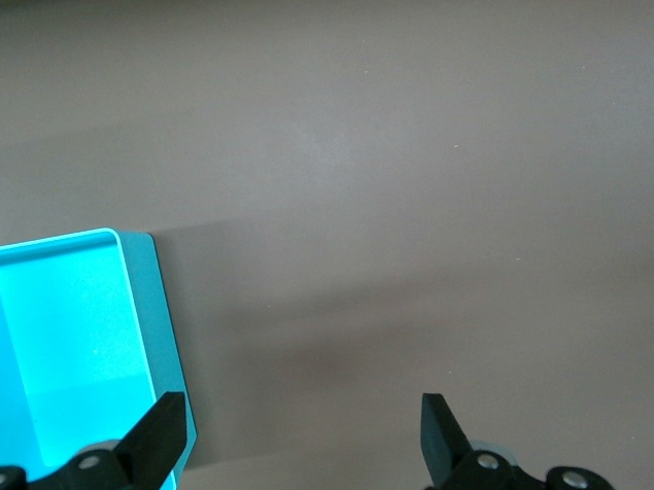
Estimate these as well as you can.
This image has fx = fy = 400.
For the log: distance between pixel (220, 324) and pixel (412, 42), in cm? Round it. 44 centimetres.
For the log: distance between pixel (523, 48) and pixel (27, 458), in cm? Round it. 83 centimetres.
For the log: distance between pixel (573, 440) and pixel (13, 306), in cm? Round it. 78 centimetres.
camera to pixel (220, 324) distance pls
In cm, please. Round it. 54 centimetres.
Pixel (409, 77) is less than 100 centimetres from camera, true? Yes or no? Yes.
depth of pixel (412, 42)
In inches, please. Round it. 20 inches.
